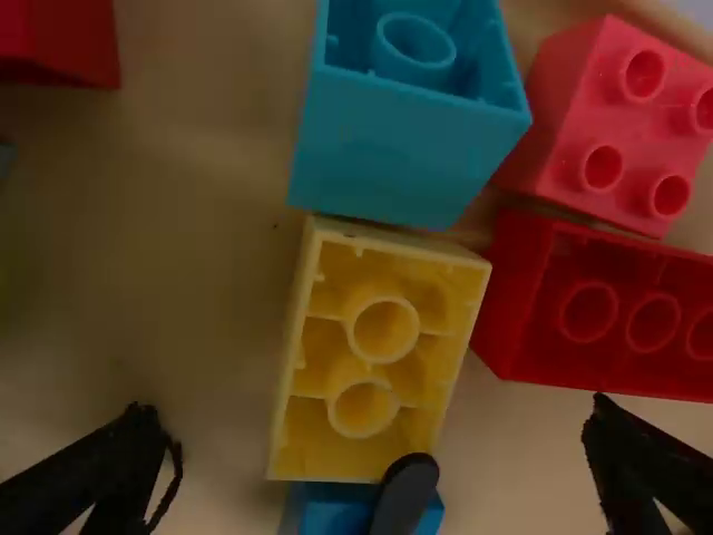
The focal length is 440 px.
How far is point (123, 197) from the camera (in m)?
0.085
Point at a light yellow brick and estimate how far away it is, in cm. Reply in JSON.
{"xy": [374, 347], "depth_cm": 8.3}
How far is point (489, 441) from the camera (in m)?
0.120
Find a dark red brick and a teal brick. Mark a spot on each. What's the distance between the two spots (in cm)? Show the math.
Dark red brick: pixel (602, 312), depth ≈ 9.2 cm
Teal brick: pixel (384, 168), depth ≈ 7.1 cm
Difference across the image ≈ 5.4 cm
Depth difference = 9.2 - 7.1 = 2.1 cm
Straight-line distance = sqrt(difference across the image^2 + depth difference^2) = sqrt(5.4^2 + 2.1^2) = 5.8 cm
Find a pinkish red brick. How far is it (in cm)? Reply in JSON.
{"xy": [635, 134], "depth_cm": 8.1}
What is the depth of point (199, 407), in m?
0.101
